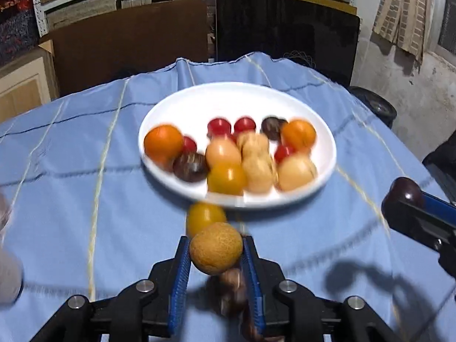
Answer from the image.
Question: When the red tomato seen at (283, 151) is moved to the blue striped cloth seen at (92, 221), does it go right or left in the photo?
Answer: left

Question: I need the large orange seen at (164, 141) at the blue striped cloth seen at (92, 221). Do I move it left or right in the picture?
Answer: left

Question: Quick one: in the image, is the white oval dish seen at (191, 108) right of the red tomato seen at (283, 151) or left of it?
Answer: left

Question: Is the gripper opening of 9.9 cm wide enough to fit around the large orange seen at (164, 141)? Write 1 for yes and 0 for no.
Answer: 1

